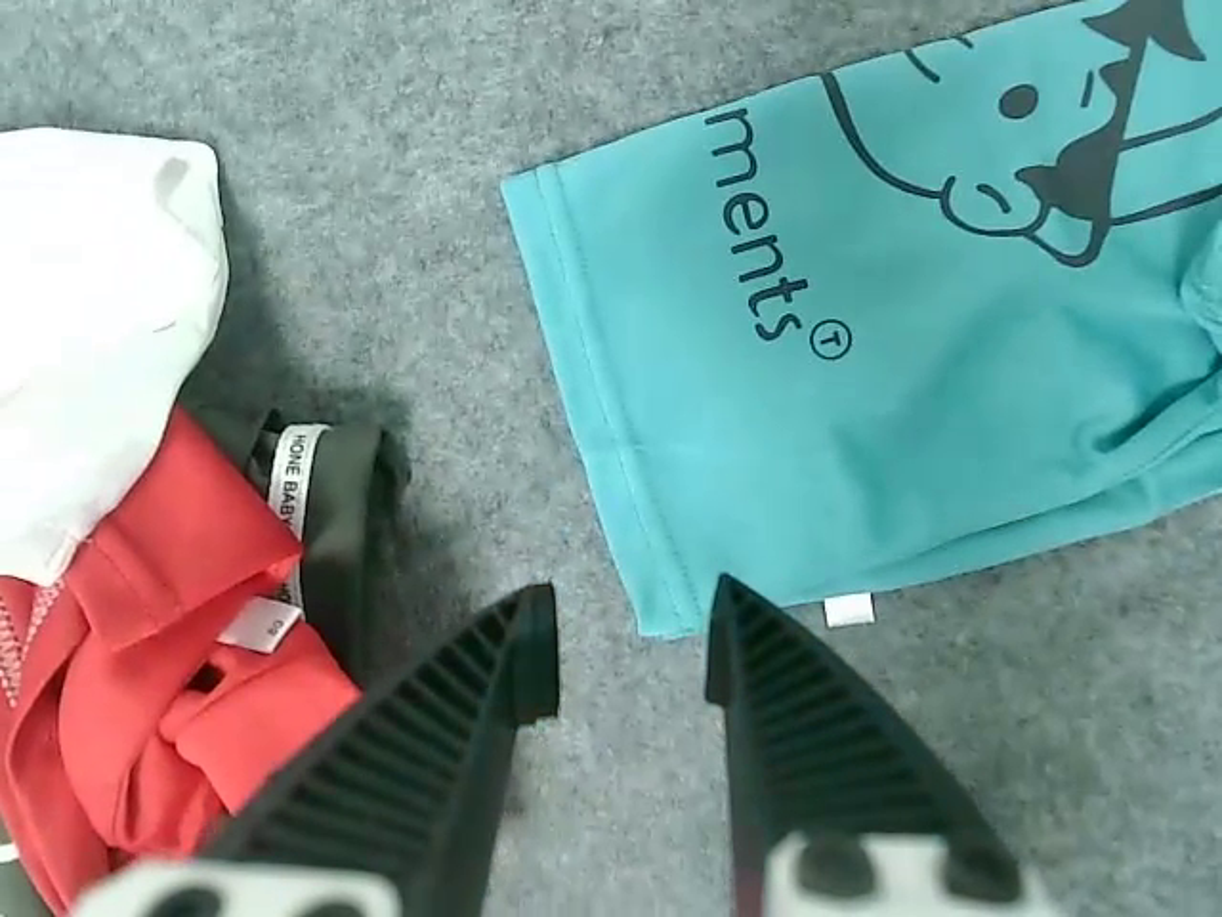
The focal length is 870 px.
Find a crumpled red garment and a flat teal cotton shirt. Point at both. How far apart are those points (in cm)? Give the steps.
Crumpled red garment: pixel (153, 671), depth ≈ 18.5 cm
Flat teal cotton shirt: pixel (955, 438), depth ≈ 23.8 cm
Difference in the image plane ≈ 19.8 cm
Depth difference = 23.8 − 18.5 = 5.3 cm
Total distance = √(difference in the image plane² + depth difference²) = √(19.8² + 5.3²) = 20.5 cm
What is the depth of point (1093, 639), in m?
0.250
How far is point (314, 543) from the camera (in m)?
0.209
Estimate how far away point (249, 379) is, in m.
0.243
